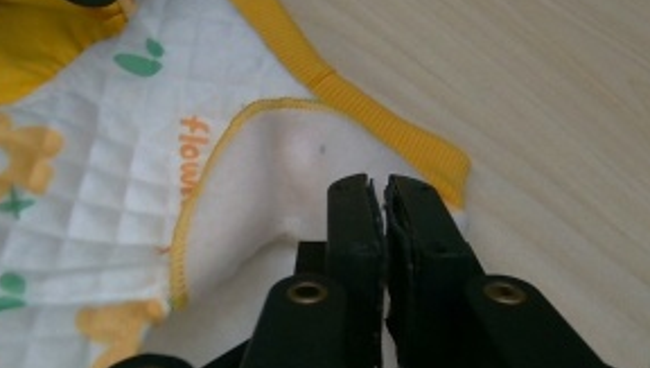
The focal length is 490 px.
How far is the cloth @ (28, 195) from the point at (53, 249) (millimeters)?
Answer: 26
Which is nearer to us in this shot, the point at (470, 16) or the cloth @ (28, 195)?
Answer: cloth @ (28, 195)
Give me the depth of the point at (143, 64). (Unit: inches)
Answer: 5.8
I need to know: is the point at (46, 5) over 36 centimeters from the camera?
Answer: no
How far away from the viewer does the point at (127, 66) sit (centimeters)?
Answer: 14.6
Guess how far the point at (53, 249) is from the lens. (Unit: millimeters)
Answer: 99
